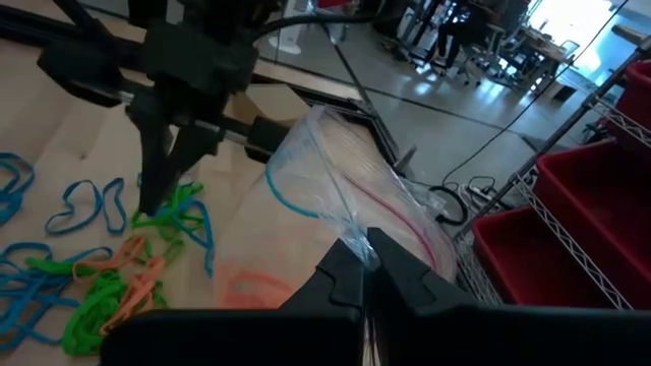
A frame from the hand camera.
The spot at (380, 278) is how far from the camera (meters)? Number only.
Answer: 0.076
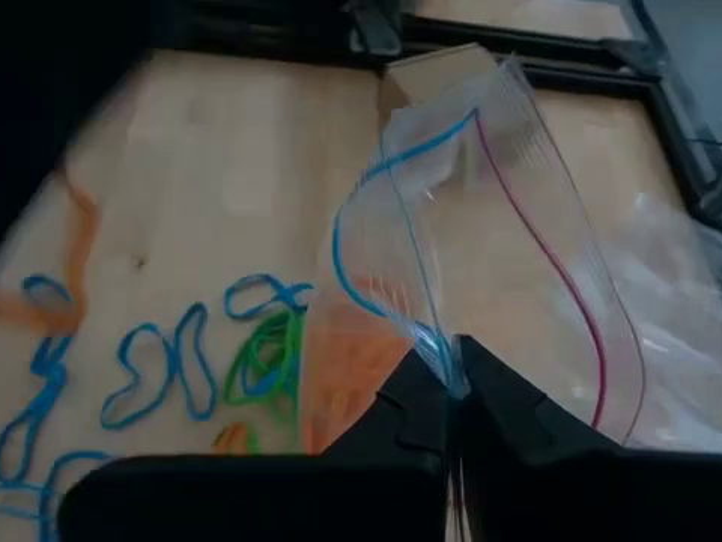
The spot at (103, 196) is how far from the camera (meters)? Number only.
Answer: 0.396
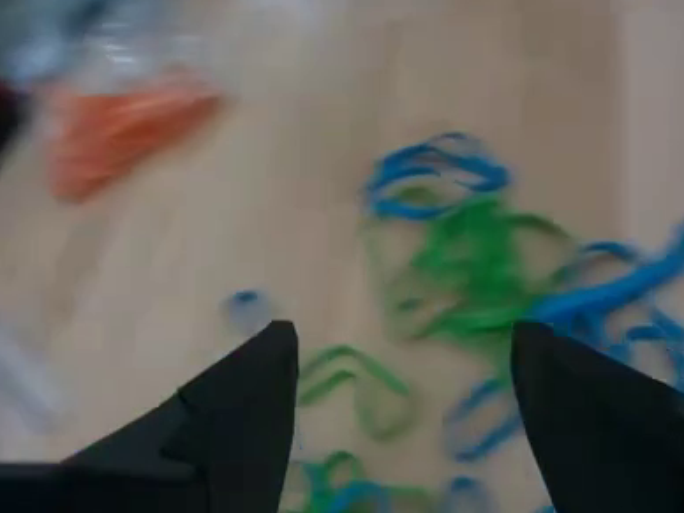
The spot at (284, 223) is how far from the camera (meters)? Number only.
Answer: 0.332
